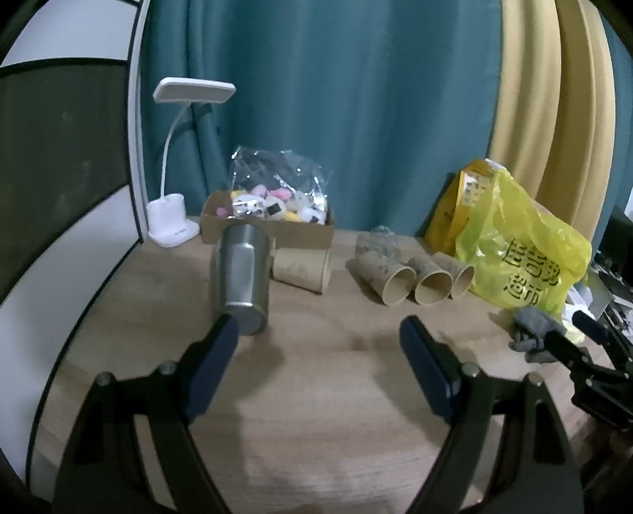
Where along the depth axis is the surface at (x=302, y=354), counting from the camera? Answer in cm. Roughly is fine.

30cm

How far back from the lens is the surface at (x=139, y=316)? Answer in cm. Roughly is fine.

29cm

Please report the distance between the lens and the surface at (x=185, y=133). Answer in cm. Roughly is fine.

40cm

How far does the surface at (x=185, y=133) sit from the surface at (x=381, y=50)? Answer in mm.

456mm

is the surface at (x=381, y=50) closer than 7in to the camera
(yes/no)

no

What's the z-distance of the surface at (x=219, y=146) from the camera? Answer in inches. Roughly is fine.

18in

